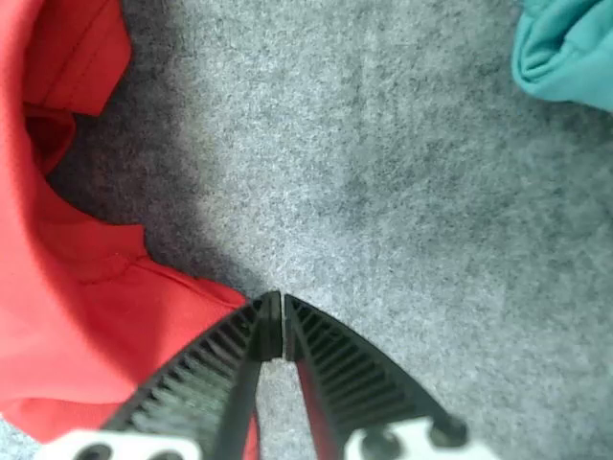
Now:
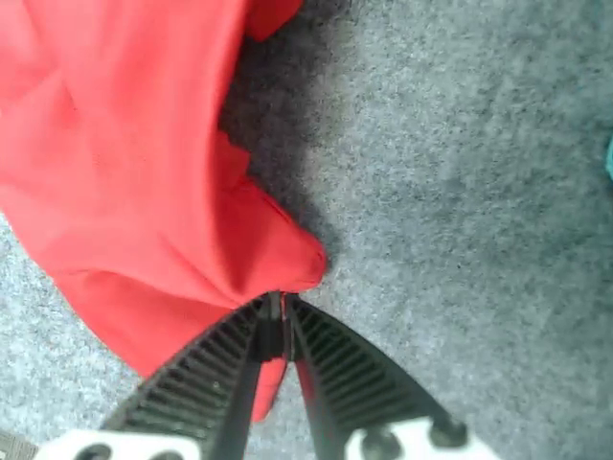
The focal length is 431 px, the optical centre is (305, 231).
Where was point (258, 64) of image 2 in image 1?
[119, 132]
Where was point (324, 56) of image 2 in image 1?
[178, 101]
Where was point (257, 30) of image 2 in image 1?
[87, 106]
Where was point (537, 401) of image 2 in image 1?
[525, 388]
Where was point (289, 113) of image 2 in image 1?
[166, 170]
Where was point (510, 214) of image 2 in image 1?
[423, 198]
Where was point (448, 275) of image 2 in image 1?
[384, 283]
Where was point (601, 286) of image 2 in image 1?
[549, 243]
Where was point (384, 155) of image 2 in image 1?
[273, 181]
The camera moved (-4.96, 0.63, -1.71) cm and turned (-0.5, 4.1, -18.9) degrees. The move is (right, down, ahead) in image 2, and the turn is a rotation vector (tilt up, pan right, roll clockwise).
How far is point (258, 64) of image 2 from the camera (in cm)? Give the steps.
In image 1: (119, 132)
Lens distortion: small
Corrected for the turn = (119, 132) rotated by (0.5, -4.1, 18.9) degrees = (126, 63)
Shift in x = 126 - 258 = -132 px
Pixels from centre = 126 - 305 = -179 px
Depth = (focal length * move right - pixels from centre * move ahead) / shift = (431 * (-4.96) - (-179) * (-1.71)) / (-132) = (-2137.76 - 306.09) / (-132) = -2443.85 / (-132) = 18.5 cm
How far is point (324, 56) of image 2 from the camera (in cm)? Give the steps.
In image 1: (178, 101)
Lens distortion: small
Corrected for the turn = (178, 101) rotated by (0.5, -4.1, 18.9) degrees = (195, 54)
Shift in x = 195 - 324 = -129 px
Pixels from centre = 195 - 305 = -110 px
Depth = (focal length * move right - pixels from centre * move ahead) / shift = (431 * (-4.96) - (-110) * (-1.71)) / (-129) = (-2137.76 - 188.1) / (-129) = -2325.86 / (-129) = 18.0 cm
